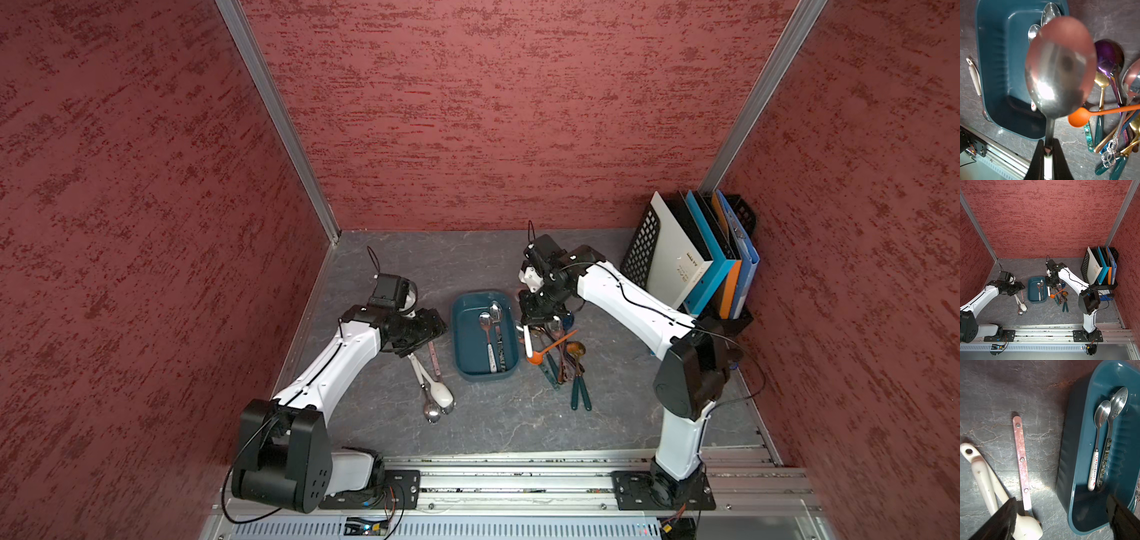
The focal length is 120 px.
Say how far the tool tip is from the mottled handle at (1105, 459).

0.186 m

